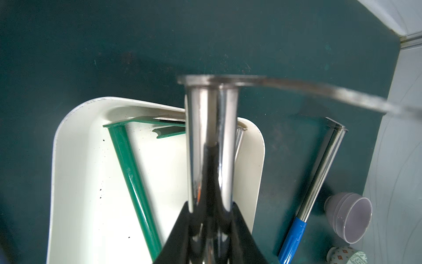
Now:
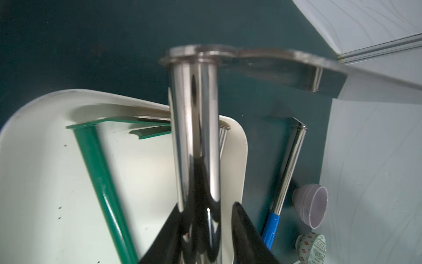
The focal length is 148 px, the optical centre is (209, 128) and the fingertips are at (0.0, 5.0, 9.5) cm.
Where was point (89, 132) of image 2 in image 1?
[120, 130]
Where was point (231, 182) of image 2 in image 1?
[246, 185]
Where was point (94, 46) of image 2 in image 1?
[124, 56]
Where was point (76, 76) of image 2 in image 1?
[109, 82]
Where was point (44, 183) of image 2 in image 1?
[89, 169]
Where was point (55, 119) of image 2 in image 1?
[96, 119]
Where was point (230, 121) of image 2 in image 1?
[247, 122]
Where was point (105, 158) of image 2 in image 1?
[133, 152]
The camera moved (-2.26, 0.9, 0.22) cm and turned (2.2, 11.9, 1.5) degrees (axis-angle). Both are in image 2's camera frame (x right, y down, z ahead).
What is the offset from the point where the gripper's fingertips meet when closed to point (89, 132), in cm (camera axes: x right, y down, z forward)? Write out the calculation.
Same point in image 1: (120, 130)
Lens distortion: small
Without the rotation = (120, 130) rotated by (-2.2, -11.9, -1.5) degrees = (71, 140)
Disparity in x = 71 - 89 = -18 px
Pixels from centre = 71 - 209 = -138 px
Depth = (focal length × move right - pixels from centre × move ahead) / disparity = (148 × (-2.26) - (-138) × 0.22) / (-18) = (-334.48 - (-30.36)) / (-18) = -304.12 / (-18) = 16.9 cm
Right of the camera = (x - centre x) × depth / focal length = (89 - 209) × 16.9 / 148 = -13.7 cm
Down from the camera = (y - centre y) × depth / focal length = (132 - 128) × 16.9 / 148 = 0.5 cm
From the fingertips = (right, down, depth) - fingertips = (-13.7, 0.5, 16.9) - (0.0, 5.0, 9.5) = (-13.7, -4.5, 7.4) cm
Between the fingers? no
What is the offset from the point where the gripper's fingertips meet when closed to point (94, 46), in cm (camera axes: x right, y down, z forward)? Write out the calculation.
Same point in image 1: (124, 56)
Lens distortion: small
Without the rotation = (124, 56) rotated by (-2.2, -11.9, -1.5) degrees = (77, 55)
Disparity in x = 77 - 94 = -17 px
Pixels from centre = 77 - 209 = -132 px
Depth = (focal length × move right - pixels from centre × move ahead) / disparity = (148 × (-2.26) - (-132) × 0.22) / (-17) = (-334.48 - (-29.04)) / (-17) = -305.44 / (-17) = 18.0 cm
Right of the camera ≈ -14.0 cm
Down from the camera ≈ -9.5 cm
From the fingertips = (right, down, depth) - fingertips = (-14.0, -9.5, 18.0) - (0.0, 5.0, 9.5) = (-14.0, -14.5, 8.5) cm
Between the fingers? no
